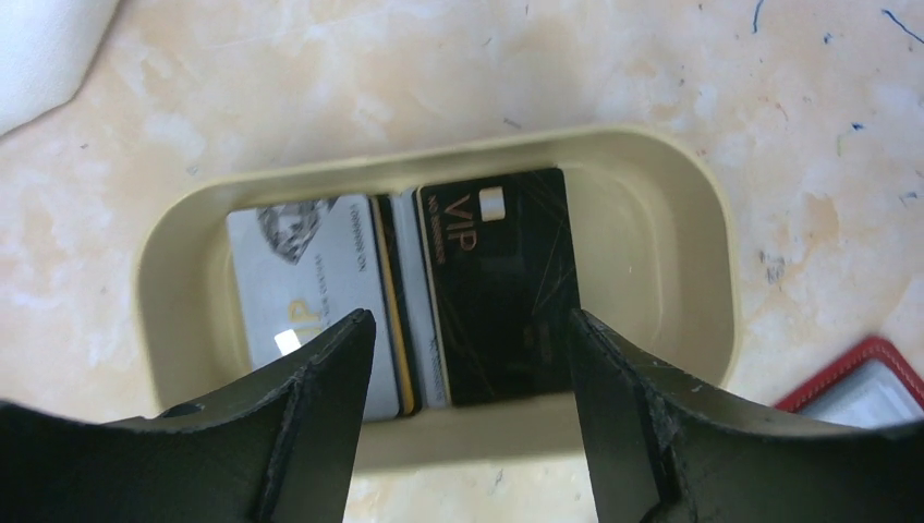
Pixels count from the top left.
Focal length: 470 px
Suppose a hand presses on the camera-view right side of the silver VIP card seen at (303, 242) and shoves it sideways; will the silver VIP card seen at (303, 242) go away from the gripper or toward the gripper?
away from the gripper
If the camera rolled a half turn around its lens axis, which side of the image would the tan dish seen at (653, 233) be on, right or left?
left
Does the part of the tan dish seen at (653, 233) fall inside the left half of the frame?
no
